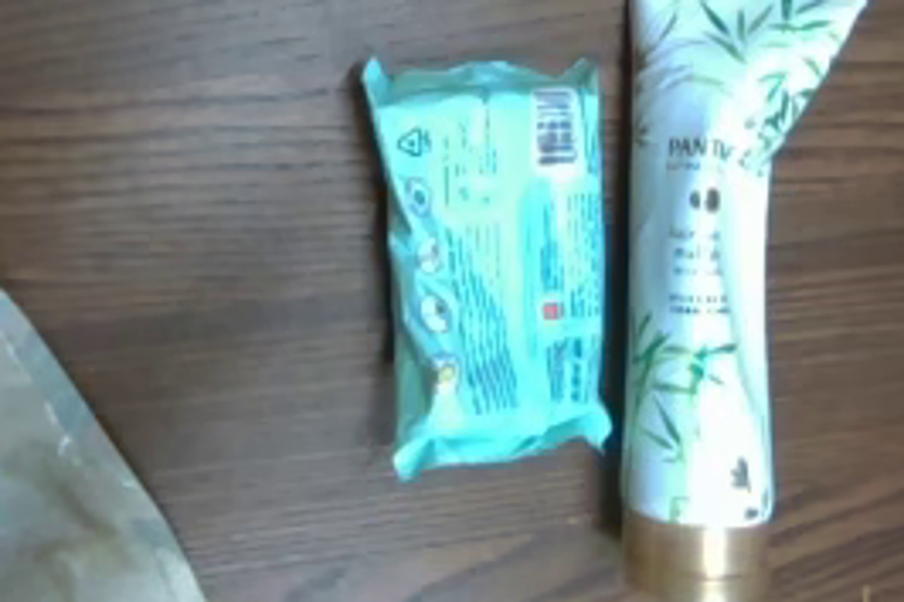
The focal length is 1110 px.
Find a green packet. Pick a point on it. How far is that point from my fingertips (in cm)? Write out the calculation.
Where the fingertips would meet: pixel (363, 550), depth ≈ 9.5 cm
Green packet: pixel (484, 124), depth ≈ 34.6 cm
Forward = object depth − fingertip depth = 34.6 − 9.5 = 25.1 cm
Right of the fingertips ≈ 3.5 cm
Down from the fingertips ≈ -4.5 cm
Total distance = √(forward² + right² + down²) = √(25.1² + 3.5² + (-4.5)²) = 25.7 cm
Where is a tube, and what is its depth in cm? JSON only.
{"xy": [742, 25], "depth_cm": 35.9}
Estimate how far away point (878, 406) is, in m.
0.408
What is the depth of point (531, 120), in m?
0.350
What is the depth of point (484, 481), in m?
0.377
